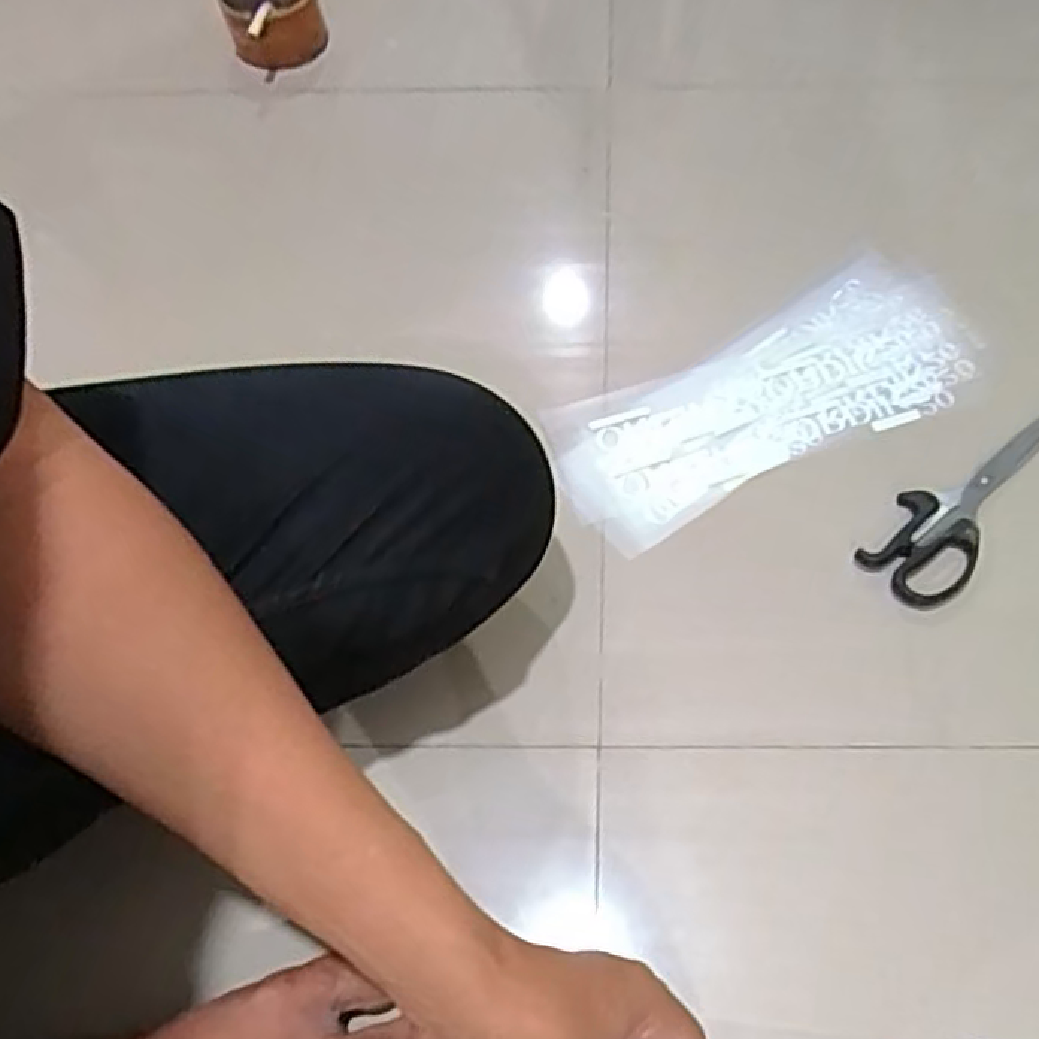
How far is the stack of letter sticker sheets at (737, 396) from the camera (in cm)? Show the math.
Edges: (569, 502), (953, 308)
Actual size ~ 30.0 cm
Apparent size = sqrt((953 - 569)**2 + (502 - 308)**2) = 430 px
Focal length ~ 910 px
Distance = focal length * actual size / apparent size = 910 * 30.0 / 430 = 63.5 cm
